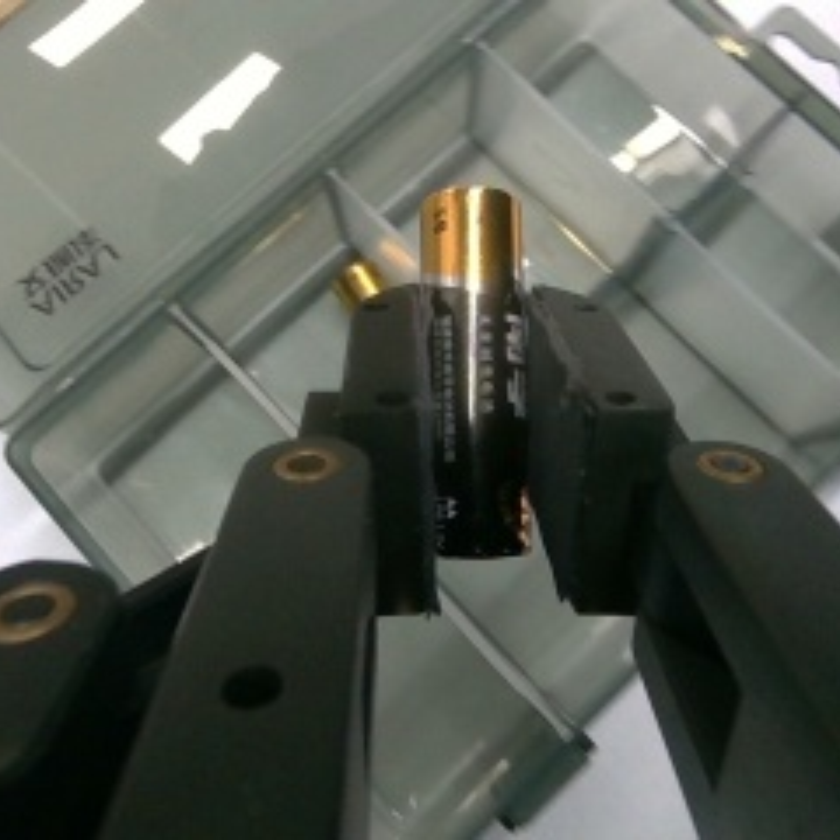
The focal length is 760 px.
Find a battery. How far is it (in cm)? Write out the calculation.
Position in the image: (470, 215)
Opposite edges: (469, 186), (481, 553)
Apparent span = √((481 - 469)² + (553 - 186)²) = 367 px
True span ≈ 5.3 cm
Depth = focal length × true span / apparent span = 760 × 5.3 / 367 = 11.0 cm
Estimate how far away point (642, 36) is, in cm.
21.0
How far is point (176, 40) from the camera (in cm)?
22.8
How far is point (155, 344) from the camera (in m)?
0.208
